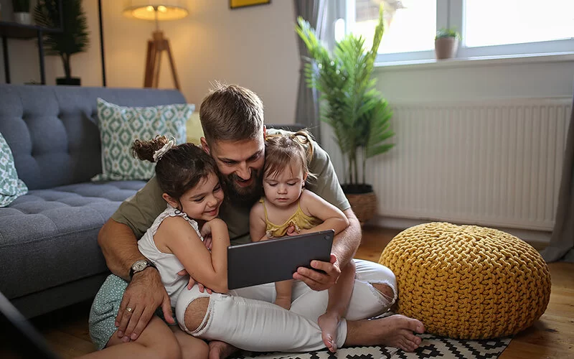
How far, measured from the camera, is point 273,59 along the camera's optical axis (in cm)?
357

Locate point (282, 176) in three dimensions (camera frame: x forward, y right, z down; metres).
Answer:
(1.53, -0.01, -0.01)

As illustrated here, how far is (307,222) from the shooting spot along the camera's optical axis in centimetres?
162

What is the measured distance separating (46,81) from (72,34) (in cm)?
50

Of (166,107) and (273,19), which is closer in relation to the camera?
(166,107)

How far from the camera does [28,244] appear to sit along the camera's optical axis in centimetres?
160

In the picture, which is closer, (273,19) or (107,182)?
(107,182)

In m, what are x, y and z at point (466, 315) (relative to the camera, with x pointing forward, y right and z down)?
(1.58, 0.55, 0.42)

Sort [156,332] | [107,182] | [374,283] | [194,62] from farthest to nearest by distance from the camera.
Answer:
[194,62] → [107,182] → [374,283] → [156,332]

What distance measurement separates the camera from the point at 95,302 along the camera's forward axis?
1.46 m

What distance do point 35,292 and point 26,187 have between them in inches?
30.0

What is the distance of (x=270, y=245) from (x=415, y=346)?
621mm

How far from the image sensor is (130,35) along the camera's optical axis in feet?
14.0

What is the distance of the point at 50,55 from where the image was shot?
439cm

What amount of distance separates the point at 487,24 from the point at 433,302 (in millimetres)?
1970

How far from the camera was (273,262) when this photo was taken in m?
1.29

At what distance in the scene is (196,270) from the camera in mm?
1408

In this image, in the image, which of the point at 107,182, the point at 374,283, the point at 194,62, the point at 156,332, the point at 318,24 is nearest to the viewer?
the point at 156,332

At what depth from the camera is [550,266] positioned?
2449mm

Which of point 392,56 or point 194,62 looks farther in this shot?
point 194,62

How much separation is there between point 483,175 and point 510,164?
15 cm

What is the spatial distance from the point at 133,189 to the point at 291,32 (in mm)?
1680

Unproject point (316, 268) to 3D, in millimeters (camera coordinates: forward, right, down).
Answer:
(1332, 75, 231)
